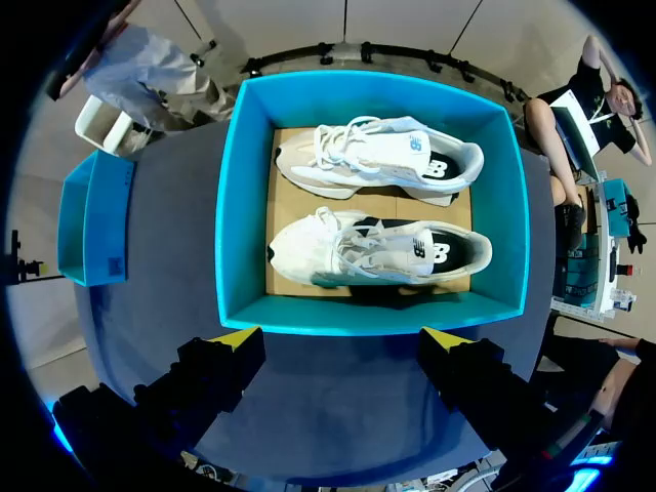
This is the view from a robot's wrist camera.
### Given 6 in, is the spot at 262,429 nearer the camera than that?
no

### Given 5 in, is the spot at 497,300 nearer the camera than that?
no

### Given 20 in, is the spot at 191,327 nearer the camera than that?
yes

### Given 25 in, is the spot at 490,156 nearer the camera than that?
yes

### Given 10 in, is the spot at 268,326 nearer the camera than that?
yes

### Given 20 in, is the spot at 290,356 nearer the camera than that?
yes

